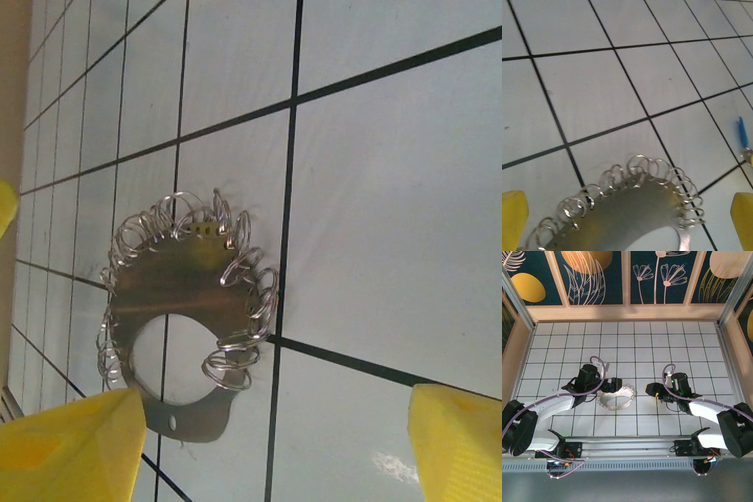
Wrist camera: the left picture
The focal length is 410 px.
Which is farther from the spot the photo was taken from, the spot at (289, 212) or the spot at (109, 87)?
the spot at (109, 87)

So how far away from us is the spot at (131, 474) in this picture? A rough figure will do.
9 centimeters

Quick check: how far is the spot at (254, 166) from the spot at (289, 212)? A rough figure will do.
3 centimeters

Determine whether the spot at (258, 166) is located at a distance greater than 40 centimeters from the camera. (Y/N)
N

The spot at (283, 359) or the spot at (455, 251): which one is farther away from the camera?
the spot at (283, 359)

